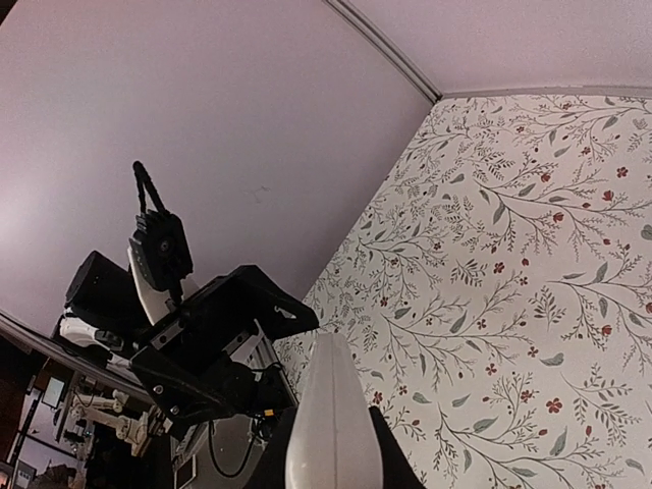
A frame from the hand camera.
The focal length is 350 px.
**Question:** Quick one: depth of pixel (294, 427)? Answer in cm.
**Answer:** Roughly 7.6 cm from the viewpoint.

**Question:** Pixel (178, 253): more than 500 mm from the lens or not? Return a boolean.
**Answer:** False

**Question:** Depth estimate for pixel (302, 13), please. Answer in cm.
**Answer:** It's 65.1 cm away.

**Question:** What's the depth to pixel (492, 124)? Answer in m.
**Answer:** About 0.566 m.

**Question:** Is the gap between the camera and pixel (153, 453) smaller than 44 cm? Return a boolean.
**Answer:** False

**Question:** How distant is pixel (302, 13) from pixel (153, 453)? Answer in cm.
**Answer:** About 152.3 cm apart.

